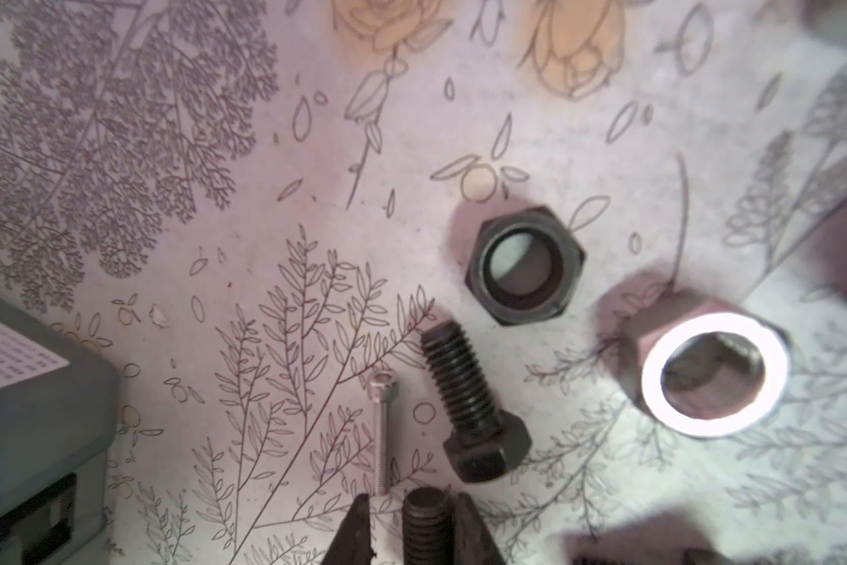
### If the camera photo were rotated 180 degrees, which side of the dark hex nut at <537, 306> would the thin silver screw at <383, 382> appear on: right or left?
right

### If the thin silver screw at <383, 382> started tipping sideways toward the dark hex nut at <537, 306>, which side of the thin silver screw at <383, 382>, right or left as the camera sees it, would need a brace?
right

